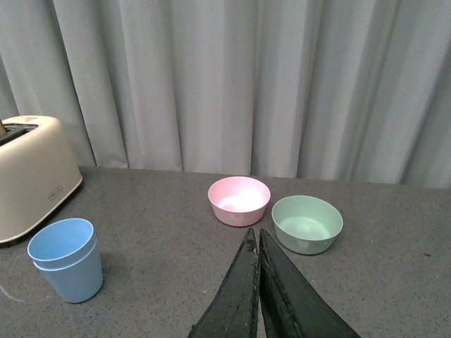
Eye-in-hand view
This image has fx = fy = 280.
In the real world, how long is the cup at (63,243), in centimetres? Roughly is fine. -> ~11 cm.
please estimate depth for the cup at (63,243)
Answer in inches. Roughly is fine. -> ~15 in.
